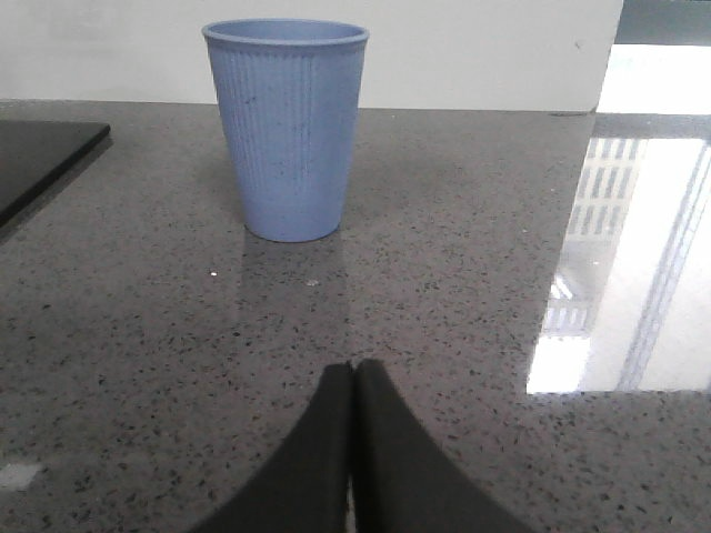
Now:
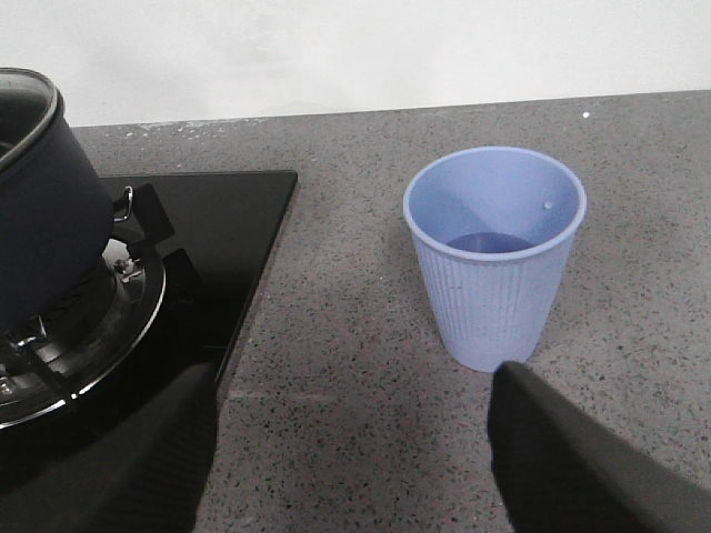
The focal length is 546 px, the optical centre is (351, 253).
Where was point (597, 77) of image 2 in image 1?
[401, 92]
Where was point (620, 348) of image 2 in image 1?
[413, 228]
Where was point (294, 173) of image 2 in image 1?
[107, 125]
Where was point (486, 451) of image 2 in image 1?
[278, 290]
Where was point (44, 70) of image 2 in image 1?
out of view
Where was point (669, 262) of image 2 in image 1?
[456, 185]
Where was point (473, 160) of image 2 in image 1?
[275, 24]
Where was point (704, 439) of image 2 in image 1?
[484, 274]
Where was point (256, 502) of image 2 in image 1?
out of view
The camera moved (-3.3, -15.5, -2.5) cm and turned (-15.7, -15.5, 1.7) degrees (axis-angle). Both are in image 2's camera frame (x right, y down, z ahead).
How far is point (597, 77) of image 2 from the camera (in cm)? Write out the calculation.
In image 1: (401, 92)
Lens distortion: small
Corrected for the turn = (401, 92) rotated by (15.7, 15.5, -1.7) degrees = (569, -114)
Shift in y = -114 - 77 = -191 px
Pixels from centre = -114 - 253 = -367 px
Depth = (focal length * move down - pixels from centre * move ahead) / shift = (546 * (-15.5) - (-367) * (-2.5)) / (-191) = (-8463 - 917.5) / (-191) = -9380.5 / (-191) = 49.1 cm
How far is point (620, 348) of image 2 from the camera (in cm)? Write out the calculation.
In image 1: (413, 228)
Lens distortion: small
Corrected for the turn = (413, 228) rotated by (15.7, 15.5, -1.7) degrees = (577, 59)
Shift in y = 59 - 348 = -289 px
Pixels from centre = 59 - 253 = -194 px
Depth = (focal length * move down - pixels from centre * move ahead) / shift = (546 * (-15.5) - (-194) * (-2.5)) / (-289) = (-8463 - 485) / (-289) = -8948 / (-289) = 31.0 cm
